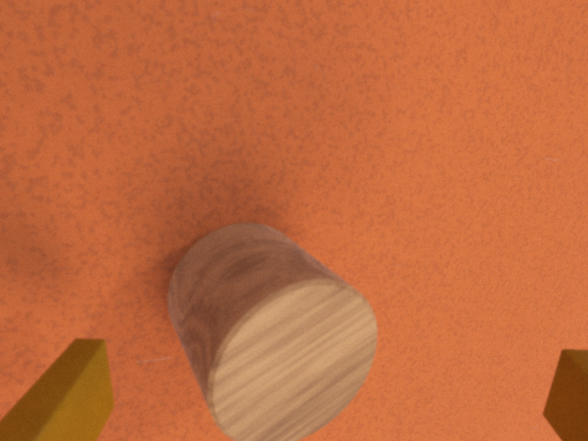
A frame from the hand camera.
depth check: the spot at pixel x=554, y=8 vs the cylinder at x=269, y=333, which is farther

The spot at pixel x=554, y=8.

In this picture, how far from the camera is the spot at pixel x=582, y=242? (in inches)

9.0 inches.

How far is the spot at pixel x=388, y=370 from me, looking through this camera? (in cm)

18.5 centimetres.

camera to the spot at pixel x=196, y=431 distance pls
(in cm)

14.6 centimetres.

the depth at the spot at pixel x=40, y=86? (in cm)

9.6 centimetres.

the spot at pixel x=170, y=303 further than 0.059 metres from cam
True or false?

True.

